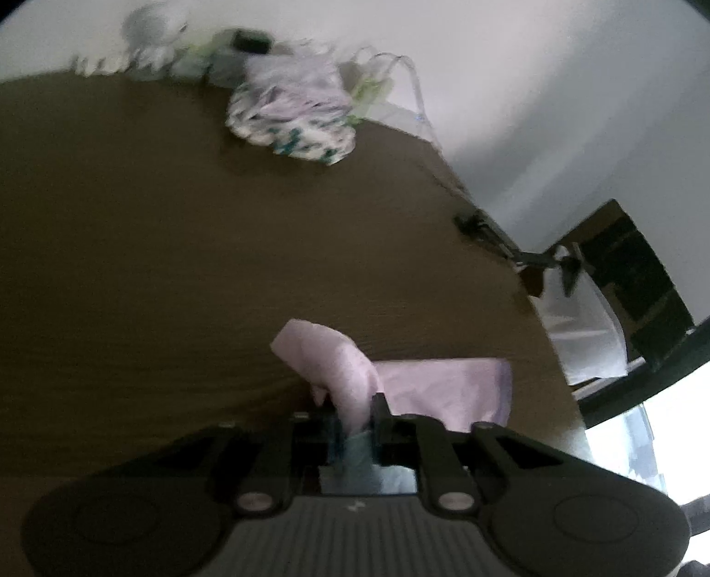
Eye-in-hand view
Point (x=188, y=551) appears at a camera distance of 3.8 centimetres.
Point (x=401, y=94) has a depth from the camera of 61.2 centimetres.
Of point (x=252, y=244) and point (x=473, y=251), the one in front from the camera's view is point (x=252, y=244).
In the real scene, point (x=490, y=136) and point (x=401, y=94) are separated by 26.7 centimetres, point to point.
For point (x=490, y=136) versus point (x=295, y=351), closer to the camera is point (x=295, y=351).
